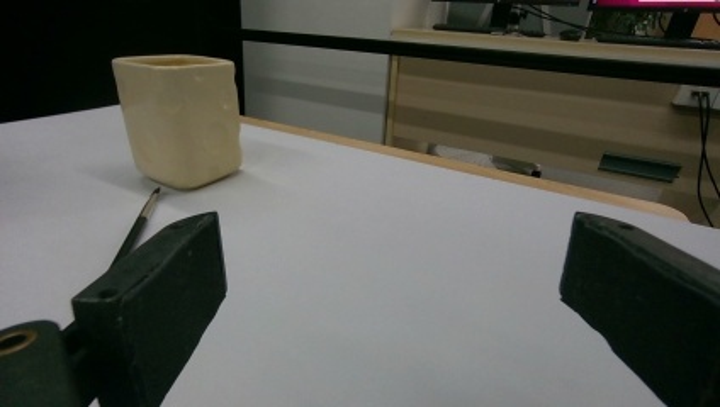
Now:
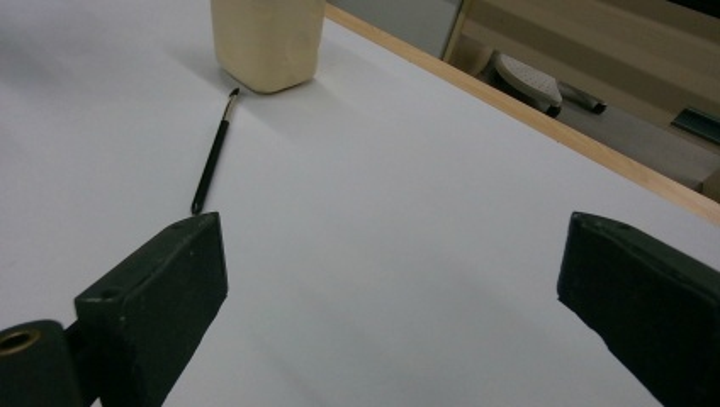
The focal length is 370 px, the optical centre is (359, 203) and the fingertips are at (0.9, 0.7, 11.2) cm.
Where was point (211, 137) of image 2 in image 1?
[125, 234]
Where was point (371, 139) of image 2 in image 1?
[307, 208]
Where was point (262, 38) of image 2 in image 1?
[175, 131]
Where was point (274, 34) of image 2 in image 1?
[187, 126]
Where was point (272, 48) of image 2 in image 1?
[187, 140]
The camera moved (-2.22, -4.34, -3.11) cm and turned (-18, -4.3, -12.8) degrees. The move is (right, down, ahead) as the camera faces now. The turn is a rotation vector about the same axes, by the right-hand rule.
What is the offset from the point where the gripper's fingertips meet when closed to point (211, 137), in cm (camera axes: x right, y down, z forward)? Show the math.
Match in image 1: (125, 234)
Lens distortion: small
Corrected for the turn = (125, 234) rotated by (18, 4.3, 12.8) degrees = (165, 68)
Disparity in y = 68 - 137 = -69 px
Pixels from centre = 68 - 203 = -135 px
Depth = (focal length * move down - pixels from centre * move ahead) / disparity = (370 * (-4.34) - (-135) * (-3.11)) / (-69) = (-1605.8 - 419.85) / (-69) = -2025.65 / (-69) = 29.4 cm
Right of the camera = (x - centre x) * depth / focal length = (211 - 359) * 29.4 / 370 = -11.8 cm
Down from the camera = (y - centre y) * depth / focal length = (137 - 203) * 29.4 / 370 = -5.2 cm
Offset = (right, down, depth) - fingertips = (-11.8, -5.2, 29.4) - (0.9, 0.7, 11.2) = (-12.7, -5.9, 18.2) cm
Between the fingers? no
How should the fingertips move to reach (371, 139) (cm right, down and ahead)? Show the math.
Match in image 1: (307, 208)
Lens distortion: small
Corrected for the turn = (307, 208) rotated by (18, 4.3, 12.8) degrees = (347, 80)
Disparity in y = 80 - 139 = -59 px
Pixels from centre = 80 - 203 = -123 px
Depth = (focal length * move down - pixels from centre * move ahead) / disparity = (370 * (-4.34) - (-123) * (-3.11)) / (-59) = (-1605.8 - 382.53) / (-59) = -1988.33 / (-59) = 33.7 cm
Right of the camera = (x - centre x) * depth / focal length = (371 - 359) * 33.7 / 370 = 1.1 cm
Down from the camera = (y - centre y) * depth / focal length = (139 - 203) * 33.7 / 370 = -5.8 cm
Offset = (right, down, depth) - fingertips = (1.1, -5.8, 33.7) - (0.9, 0.7, 11.2) = (0.2, -6.5, 22.5) cm
Between the fingers? no
